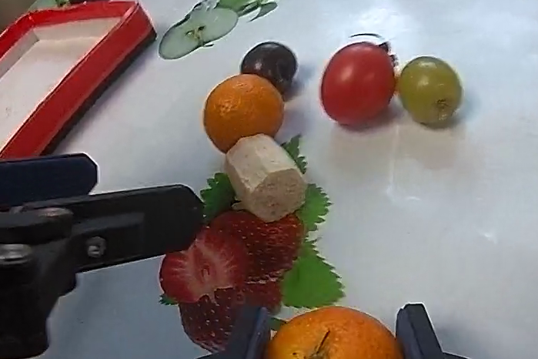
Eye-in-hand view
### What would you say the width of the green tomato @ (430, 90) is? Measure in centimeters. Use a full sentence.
Measured across, the green tomato @ (430, 90) comes to 2.6 centimeters.

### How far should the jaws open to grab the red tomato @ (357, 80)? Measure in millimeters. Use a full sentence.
The span of the red tomato @ (357, 80) from edge to edge is 29 millimeters.

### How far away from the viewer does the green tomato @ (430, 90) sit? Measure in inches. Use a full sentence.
The green tomato @ (430, 90) lies at roughly 6.9 inches from the camera.

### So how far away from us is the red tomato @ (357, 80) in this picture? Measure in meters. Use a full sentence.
The depth of the red tomato @ (357, 80) is 0.179 meters.

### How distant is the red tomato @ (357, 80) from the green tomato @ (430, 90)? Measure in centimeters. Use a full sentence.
Measured in 3D, the distance from the green tomato @ (430, 90) to the red tomato @ (357, 80) is 2.8 centimeters.

